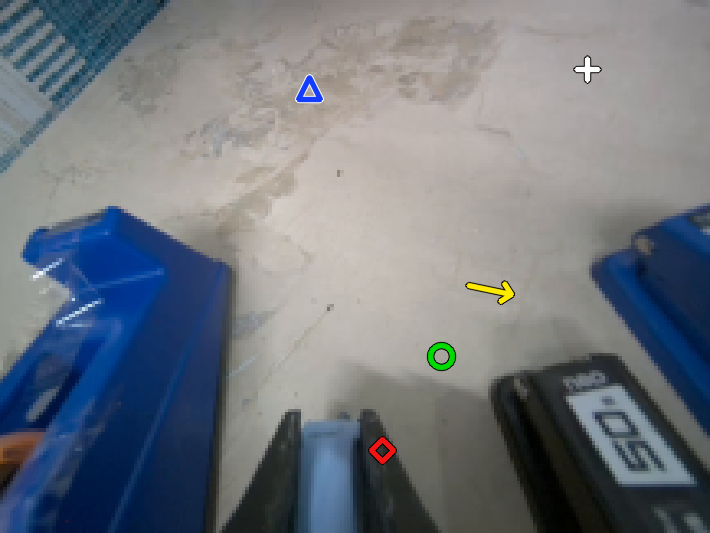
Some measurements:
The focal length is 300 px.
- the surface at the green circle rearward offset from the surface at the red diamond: 1.9 in.
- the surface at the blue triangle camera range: 8.7 in.
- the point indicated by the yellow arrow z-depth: 5.1 in.
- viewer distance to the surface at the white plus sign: 6.7 in.
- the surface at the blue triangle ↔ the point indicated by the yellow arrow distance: 7.5 in.
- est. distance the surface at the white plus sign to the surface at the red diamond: 8.2 in.
